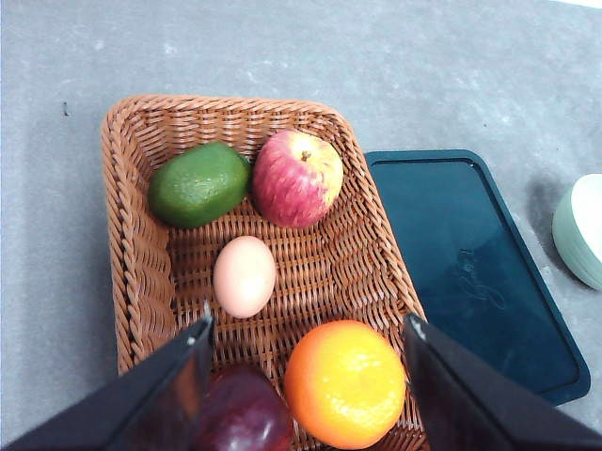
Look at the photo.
Query: Find the true width of the pale egg. In cm, please. Round it.
Result: About 4 centimeters
Query: how far is it the basket near column 133, row 244 to the dark purple fruit near column 246, row 413
In cm, please. Round it.
Result: About 12 centimeters
Query: Not the length, the width: how wide is the red apple, in cm? Round it.
Result: About 7 centimeters
